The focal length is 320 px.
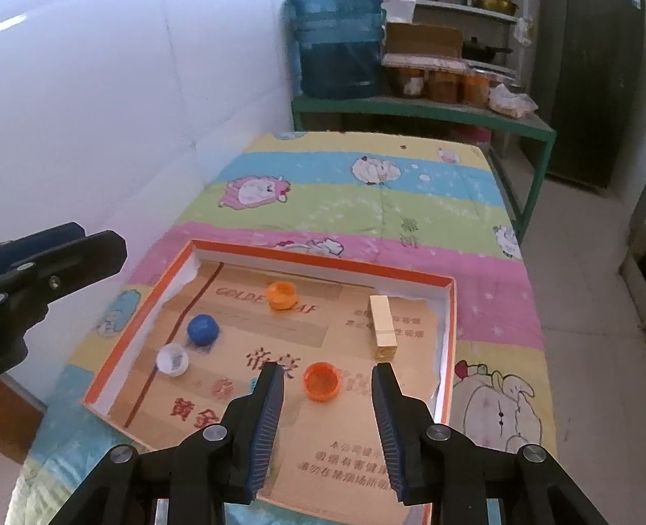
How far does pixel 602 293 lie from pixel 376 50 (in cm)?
123.1

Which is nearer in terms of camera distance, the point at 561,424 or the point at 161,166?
the point at 161,166

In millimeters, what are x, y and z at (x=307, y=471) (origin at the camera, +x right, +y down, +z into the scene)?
(-12, 153, 201)

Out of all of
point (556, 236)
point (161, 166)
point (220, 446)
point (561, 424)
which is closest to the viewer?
point (220, 446)

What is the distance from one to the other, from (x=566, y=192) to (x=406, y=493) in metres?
2.061

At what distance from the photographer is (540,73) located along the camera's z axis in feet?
4.349

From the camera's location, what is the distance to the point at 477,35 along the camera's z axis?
58.46 inches

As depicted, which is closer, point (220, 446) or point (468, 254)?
point (220, 446)

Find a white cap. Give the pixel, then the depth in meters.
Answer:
[173, 360], 0.265 meters

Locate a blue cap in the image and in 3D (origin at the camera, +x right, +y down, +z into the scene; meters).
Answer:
[203,330], at (-0.111, 0.062, 0.280)

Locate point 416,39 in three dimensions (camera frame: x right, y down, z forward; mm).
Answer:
(284, -703, 798)

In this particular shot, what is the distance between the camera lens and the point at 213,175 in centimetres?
56.8

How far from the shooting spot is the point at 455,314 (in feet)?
0.852

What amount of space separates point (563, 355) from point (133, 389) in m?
1.094

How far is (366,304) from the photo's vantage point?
0.313 metres

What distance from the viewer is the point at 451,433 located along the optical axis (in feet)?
0.238

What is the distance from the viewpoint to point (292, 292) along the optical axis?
1.052 ft

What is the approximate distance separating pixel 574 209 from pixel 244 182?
1740 millimetres

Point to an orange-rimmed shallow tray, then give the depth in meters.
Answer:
(326, 261), 0.325 meters

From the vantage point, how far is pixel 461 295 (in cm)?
31.8

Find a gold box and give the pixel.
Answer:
(383, 327)
